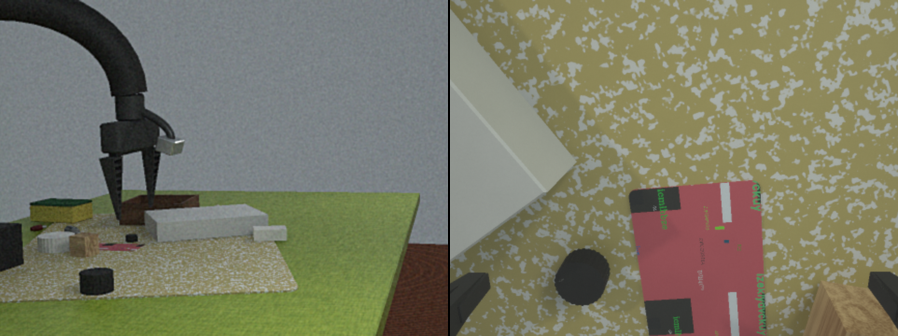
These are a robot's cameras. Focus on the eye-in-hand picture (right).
**Question:** Find the depth of the spot at (x=672, y=50).
**Answer:** The z-distance from the camera to the spot at (x=672, y=50) is 6.0 in.

**Question:** The spot at (x=810, y=81) or the spot at (x=627, y=317): which one is nearer the camera?
**Answer:** In this photo, of the spot at (x=810, y=81) and the spot at (x=627, y=317), the one closer to the camera is the spot at (x=810, y=81).

**Question:** Is the cap at (x=583, y=277) less than 4 in out from the lens? (Y/N)
**Answer:** N.

**Question:** Say which is nearer to the lens: the spot at (x=683, y=95) or the spot at (x=790, y=297).
**Answer:** For the spot at (x=683, y=95) versus the spot at (x=790, y=297), closer to the camera is the spot at (x=683, y=95).

**Question:** Tell me the distance from the camera to the card at (x=701, y=258).
**Answer:** The distance between the camera and the card at (x=701, y=258) comes out to 7.0 in.

**Question:** distance camera the spot at (x=728, y=282)
**Answer:** The range from the camera to the spot at (x=728, y=282) is 7.1 in.

